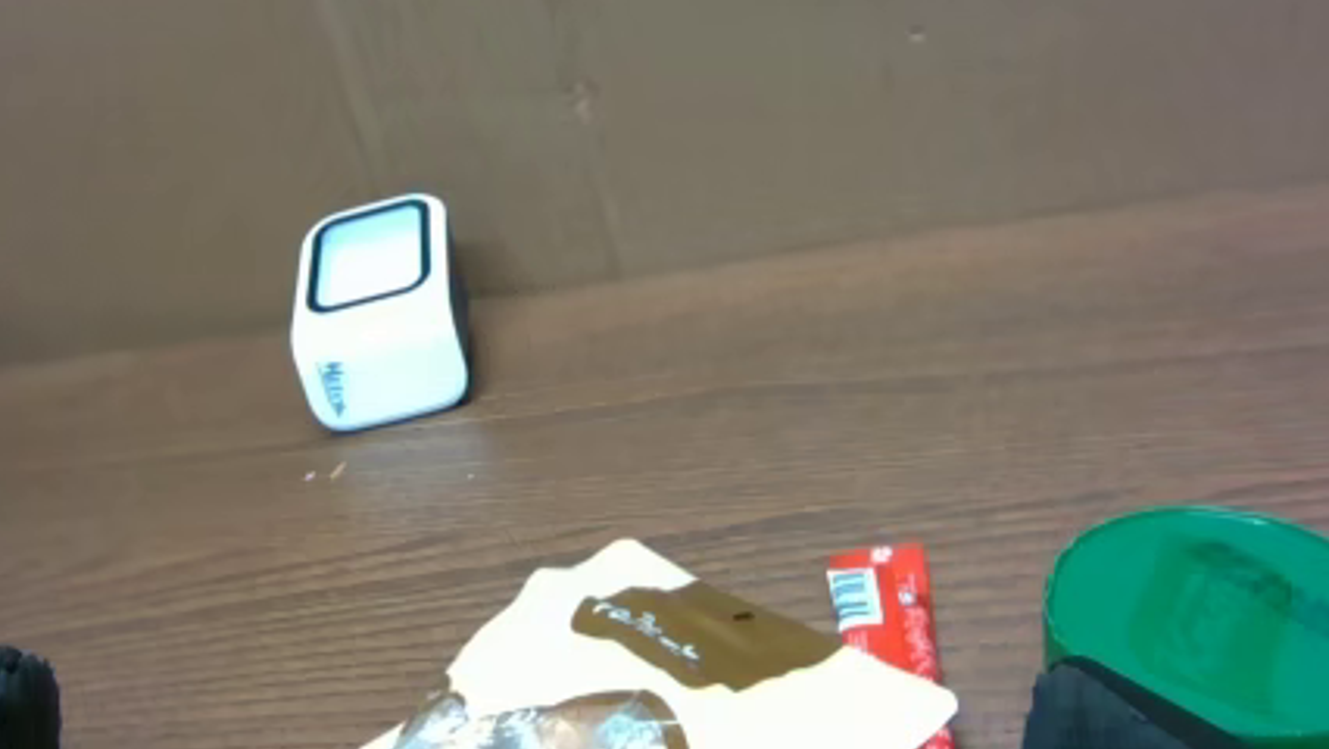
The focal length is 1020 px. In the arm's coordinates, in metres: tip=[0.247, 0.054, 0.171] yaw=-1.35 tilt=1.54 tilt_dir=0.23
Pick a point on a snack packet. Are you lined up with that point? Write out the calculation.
Snack packet: at (656, 722)
Going straight down, the gripper lands: below the image
Gap right in the image: about -0.009 m
Gap up in the image: about 0.138 m
Image right, in the arm's axes = (cos(yaw), sin(yaw)) = (cos(-1.35), sin(-1.35)) = (0.219, -0.976)
Image up, in the arm's axes = (-sin(yaw), cos(yaw)) = (0.976, 0.219)
Move = gap right * image right + gap up * image up = -0.009 * (0.219, -0.976) + 0.138 * (0.976, 0.219) = (0.133, 0.039) m
Target = tip + move = (0.247, 0.054) + (0.133, 0.039) = (0.380, 0.093) m
Distance to move = sqrt(0.133^2 + 0.039^2) = 0.139 m
Lined up (within 0.02 m)? 0.139 >= 0.02, so no
